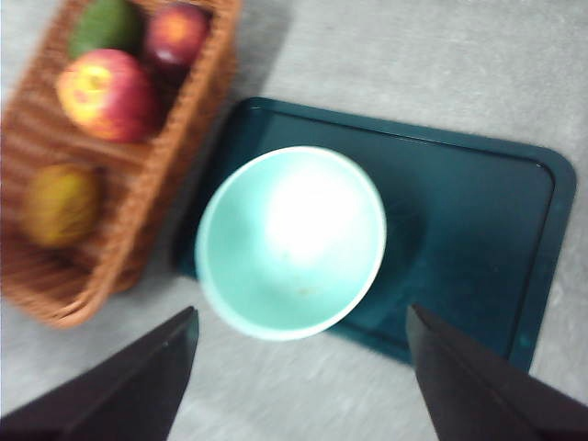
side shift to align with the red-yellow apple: 5.9 inches left
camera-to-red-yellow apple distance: 12.5 inches
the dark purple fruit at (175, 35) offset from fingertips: 3.8 inches left, 3.5 inches up, 9.7 inches forward
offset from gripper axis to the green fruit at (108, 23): 6.4 inches left, 3.9 inches up
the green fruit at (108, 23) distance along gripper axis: 11.1 inches
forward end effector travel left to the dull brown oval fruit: 8.0 inches
